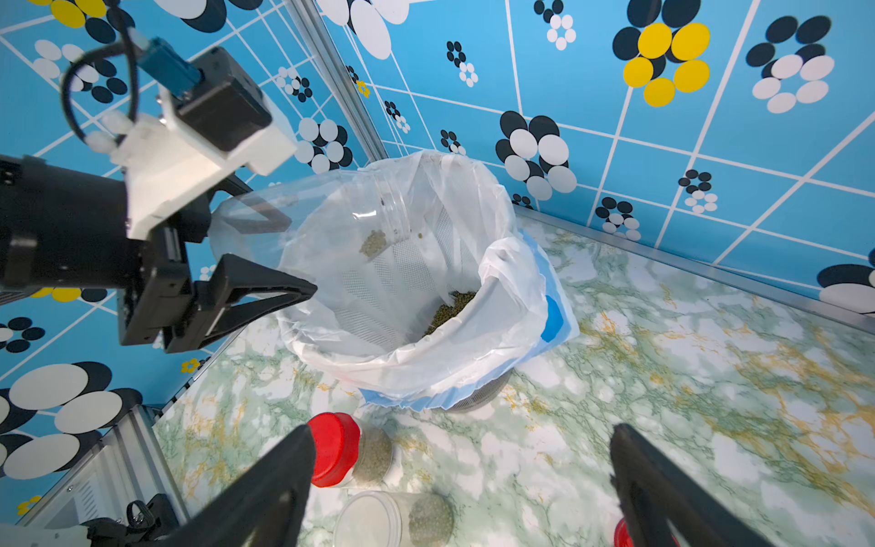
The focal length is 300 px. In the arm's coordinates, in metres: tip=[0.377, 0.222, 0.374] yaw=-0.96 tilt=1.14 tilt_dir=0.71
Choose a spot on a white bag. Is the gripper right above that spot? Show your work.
White bag: at (445, 217)
Spot straight below the gripper: (516, 503)
Gap right in the image ≈ -0.049 m
Gap up in the image ≈ 0.276 m
Image right, in the arm's axes = (cos(yaw), sin(yaw)) = (cos(-0.96), sin(-0.96)) = (0.574, -0.819)
Image up, in the arm's axes = (-sin(yaw), cos(yaw)) = (0.819, 0.574)
Move = gap right · image right + gap up · image up = -0.049 · (0.574, -0.819) + 0.276 · (0.819, 0.574) = (0.198, 0.199) m
Goal = tip + move = (0.377, 0.222) + (0.198, 0.199) = (0.575, 0.421) m
Distance to move = √(0.198² + 0.199²) = 0.281 m
Lined up (within 0.02 m)? 0.281 ≥ 0.02, so no
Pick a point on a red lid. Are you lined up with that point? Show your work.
Red lid: at (335, 430)
Spot straight below the gripper: (516, 503)
Gap right in the image ≈ -0.191 m
Gap up in the image ≈ 0.059 m
Image right, in the arm's axes = (cos(yaw), sin(yaw)) = (cos(-0.96), sin(-0.96)) = (0.574, -0.819)
Image up, in the arm's axes = (-sin(yaw), cos(yaw)) = (0.819, 0.574)
Move = gap right · image right + gap up · image up = -0.191 · (0.574, -0.819) + 0.059 · (0.819, 0.574) = (-0.061, 0.190) m
Goal = tip + move = (0.377, 0.222) + (-0.061, 0.190) = (0.316, 0.412) m
Distance to move = √((-0.061)² + 0.190²) = 0.200 m
Lined up (within 0.02 m)? 0.200 ≥ 0.02, so no
